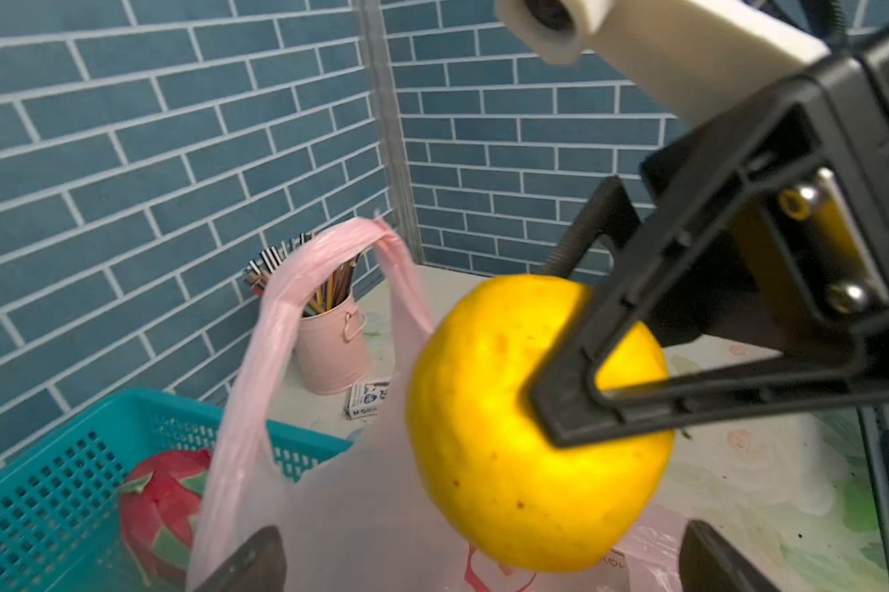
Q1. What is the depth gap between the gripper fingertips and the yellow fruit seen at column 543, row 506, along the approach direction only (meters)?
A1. ~0.008 meters

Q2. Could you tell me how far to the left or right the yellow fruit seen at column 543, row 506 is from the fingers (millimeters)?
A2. Right by 15 millimeters

